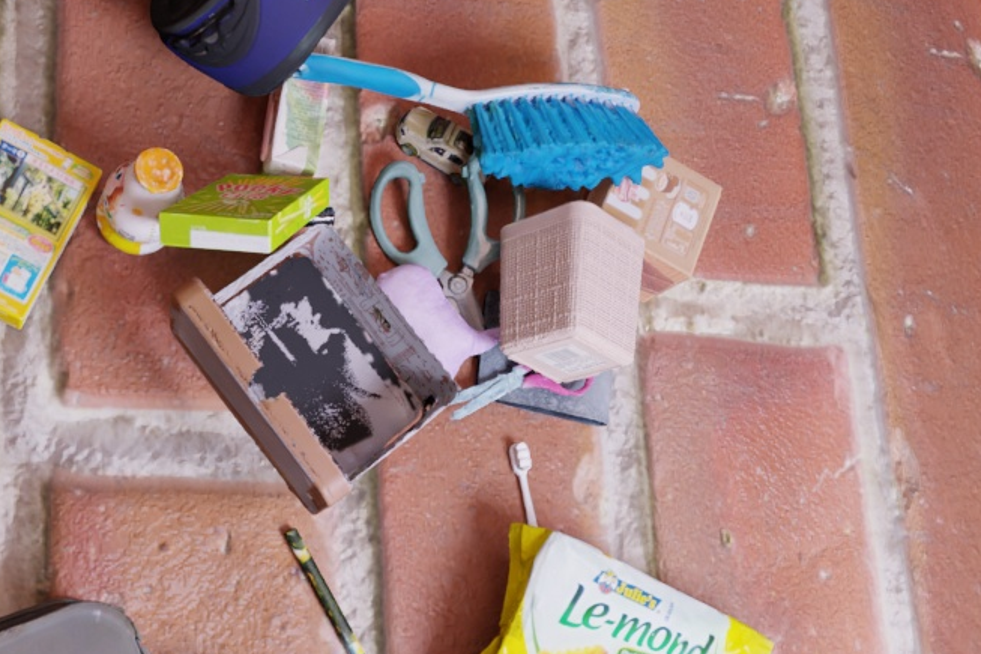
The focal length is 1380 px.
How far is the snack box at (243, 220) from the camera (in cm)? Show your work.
Edges: (159, 213), (321, 213)
Actual size ≈ 12.1 cm
Size in the image = 321 - 159 = 162 px
Depth = focal length · actual size / size in the image = 1380 · 12.1 / 162 = 103.1 cm
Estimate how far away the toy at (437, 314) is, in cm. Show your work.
Edges: (397, 266), (473, 356)
Actual size ≈ 9.5 cm
Size in the image = √((473 - 397)² + (356 - 266)²) = 118 px
Depth = focal length · actual size / size in the image = 1380 · 9.5 / 118 = 111.1 cm
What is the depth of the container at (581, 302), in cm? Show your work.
Edges: (572, 202), (572, 382)
Actual size ≈ 14.2 cm
Size in the image = 382 - 202 = 180 px
Depth = focal length · actual size / size in the image = 1380 · 14.2 / 180 = 108.9 cm
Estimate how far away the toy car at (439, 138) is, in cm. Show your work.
Edges: (398, 120), (474, 160)
Actual size ≈ 7.3 cm
Size in the image = √((474 - 398)² + (160 - 120)²) = 86 px
Depth = focal length · actual size / size in the image = 1380 · 7.3 / 86 = 117.1 cm
